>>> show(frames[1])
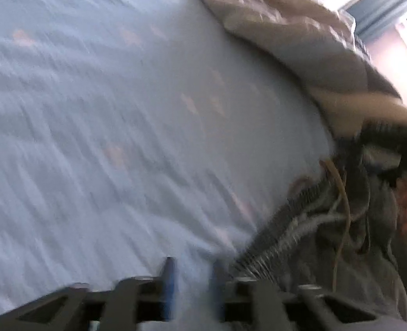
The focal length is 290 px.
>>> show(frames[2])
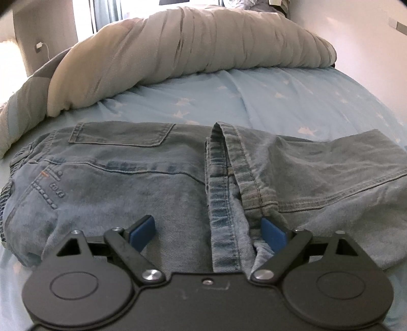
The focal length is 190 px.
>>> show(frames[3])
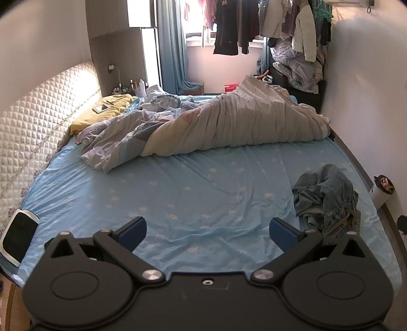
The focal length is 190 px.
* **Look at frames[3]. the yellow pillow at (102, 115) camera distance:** 47.8 in
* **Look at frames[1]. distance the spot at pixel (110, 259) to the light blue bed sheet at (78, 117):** 5.5 in
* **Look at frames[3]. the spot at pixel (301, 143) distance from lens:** 38.0 in
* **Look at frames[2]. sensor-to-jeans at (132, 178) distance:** 7.2 in
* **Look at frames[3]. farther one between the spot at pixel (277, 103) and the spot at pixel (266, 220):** the spot at pixel (277, 103)
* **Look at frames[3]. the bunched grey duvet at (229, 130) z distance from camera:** 34.1 in
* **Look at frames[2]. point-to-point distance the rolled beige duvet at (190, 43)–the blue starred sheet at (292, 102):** 10.7 in
